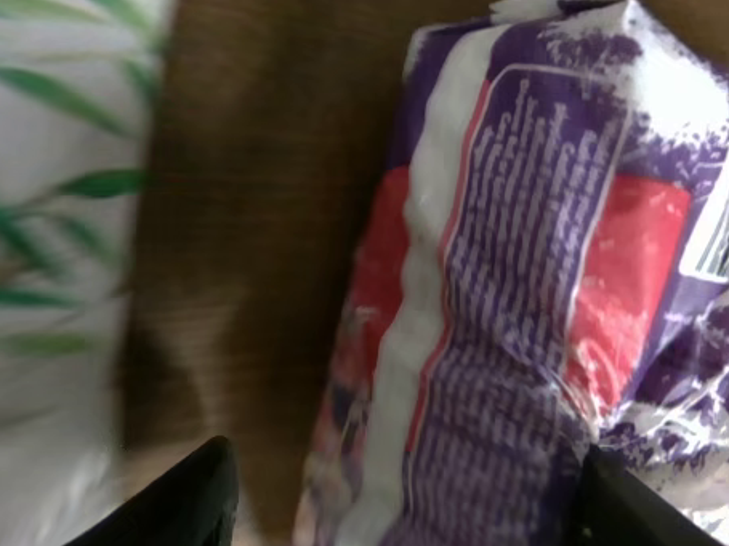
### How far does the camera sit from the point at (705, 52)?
Roughly 0.146 m.

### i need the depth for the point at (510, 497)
Roughly 0.074 m.

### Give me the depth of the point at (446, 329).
Roughly 0.081 m.

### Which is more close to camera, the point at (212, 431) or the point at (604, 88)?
The point at (604, 88).

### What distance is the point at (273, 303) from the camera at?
Roughly 0.109 m.

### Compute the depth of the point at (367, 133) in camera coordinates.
Roughly 0.110 m.

